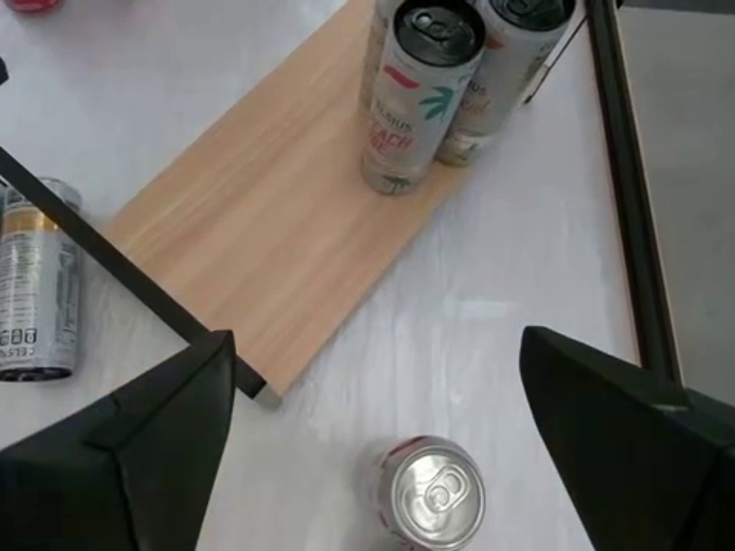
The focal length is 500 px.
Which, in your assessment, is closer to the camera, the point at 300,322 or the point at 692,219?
the point at 300,322

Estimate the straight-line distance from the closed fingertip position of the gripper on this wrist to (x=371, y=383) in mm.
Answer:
324

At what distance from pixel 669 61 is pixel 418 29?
1.998 meters

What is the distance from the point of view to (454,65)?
27.8 cm

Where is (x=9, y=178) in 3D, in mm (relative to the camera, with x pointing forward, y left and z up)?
(368, 285, 78)

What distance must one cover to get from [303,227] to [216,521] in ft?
0.794

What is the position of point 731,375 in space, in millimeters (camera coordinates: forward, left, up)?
(1452, -1015, -281)

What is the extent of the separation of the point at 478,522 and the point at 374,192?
25.6cm

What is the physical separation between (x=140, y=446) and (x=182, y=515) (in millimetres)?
21

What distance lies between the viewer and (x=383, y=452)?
1.336ft

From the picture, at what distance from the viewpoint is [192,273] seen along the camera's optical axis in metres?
0.382

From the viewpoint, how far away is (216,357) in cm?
8.8

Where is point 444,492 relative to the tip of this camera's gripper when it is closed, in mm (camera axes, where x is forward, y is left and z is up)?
(181, -43, -108)

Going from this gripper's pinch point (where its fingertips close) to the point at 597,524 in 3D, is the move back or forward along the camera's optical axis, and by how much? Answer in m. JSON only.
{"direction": "back", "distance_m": 0.026}

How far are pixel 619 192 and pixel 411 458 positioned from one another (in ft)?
1.196

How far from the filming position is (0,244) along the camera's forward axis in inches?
14.46

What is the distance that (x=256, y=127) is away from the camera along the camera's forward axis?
0.417 m

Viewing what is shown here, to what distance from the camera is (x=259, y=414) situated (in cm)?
40.4

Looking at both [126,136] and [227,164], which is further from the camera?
[126,136]

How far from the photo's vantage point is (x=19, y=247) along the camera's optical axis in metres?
0.361

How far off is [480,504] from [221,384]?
246 mm

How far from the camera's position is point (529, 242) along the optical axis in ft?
1.596

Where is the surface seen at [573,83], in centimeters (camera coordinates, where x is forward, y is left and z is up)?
(55.6, -22.5, 21.1)

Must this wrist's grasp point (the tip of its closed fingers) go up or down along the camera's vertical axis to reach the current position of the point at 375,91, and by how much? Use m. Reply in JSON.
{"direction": "up", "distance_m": 0.139}

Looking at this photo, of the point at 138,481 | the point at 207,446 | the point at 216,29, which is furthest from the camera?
the point at 216,29

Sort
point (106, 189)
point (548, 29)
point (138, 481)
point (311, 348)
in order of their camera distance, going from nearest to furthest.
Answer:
point (138, 481)
point (548, 29)
point (311, 348)
point (106, 189)

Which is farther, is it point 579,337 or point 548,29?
point 579,337
